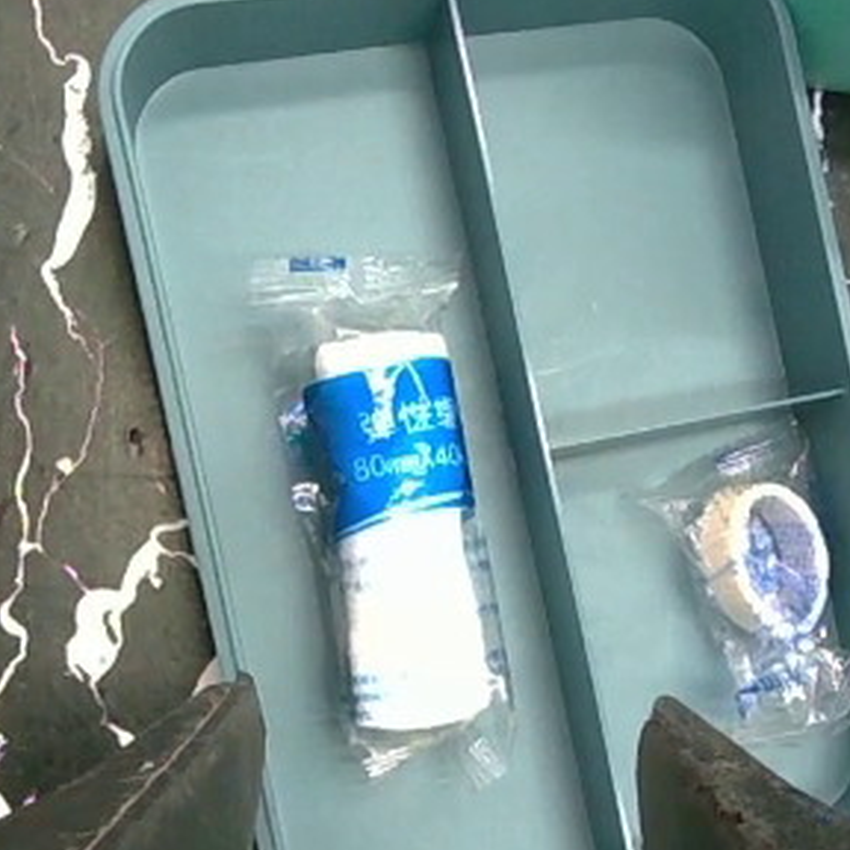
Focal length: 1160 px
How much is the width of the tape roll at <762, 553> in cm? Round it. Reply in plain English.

That'd be about 3 centimetres.

